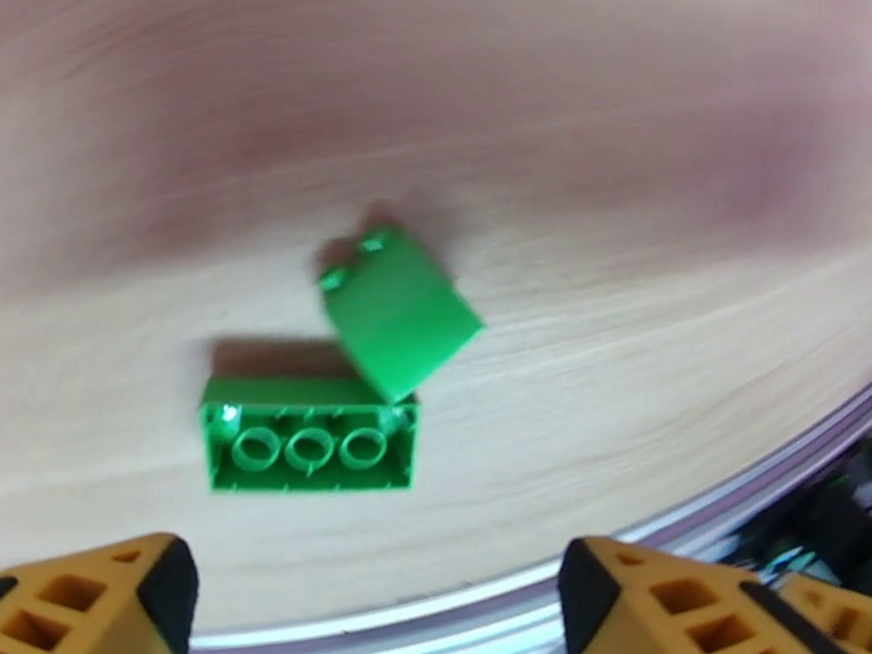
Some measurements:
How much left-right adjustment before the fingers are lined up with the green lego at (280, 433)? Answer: It's 2.9 centimetres to the left.
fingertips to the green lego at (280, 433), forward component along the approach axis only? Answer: Roughly 5.7 centimetres ahead of the tips.
